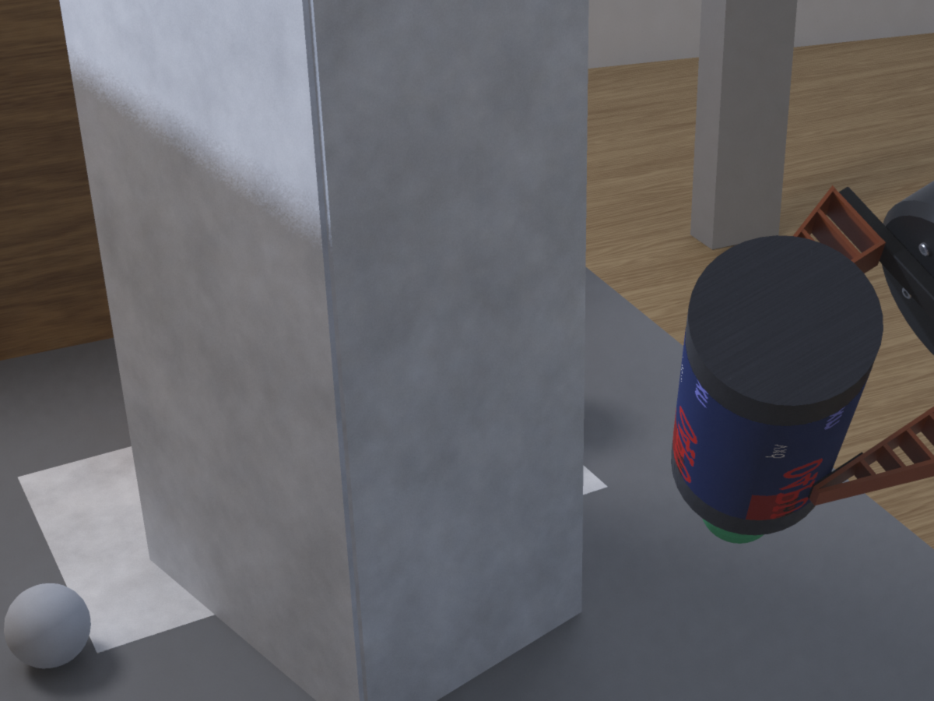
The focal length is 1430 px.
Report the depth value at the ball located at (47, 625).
It's 37.2 inches away.
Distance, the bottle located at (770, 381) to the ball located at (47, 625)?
I get 26.1 inches.
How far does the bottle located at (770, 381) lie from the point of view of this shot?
Estimated at 16.6 inches.
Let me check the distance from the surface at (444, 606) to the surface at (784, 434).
The distance is about 19.8 inches.
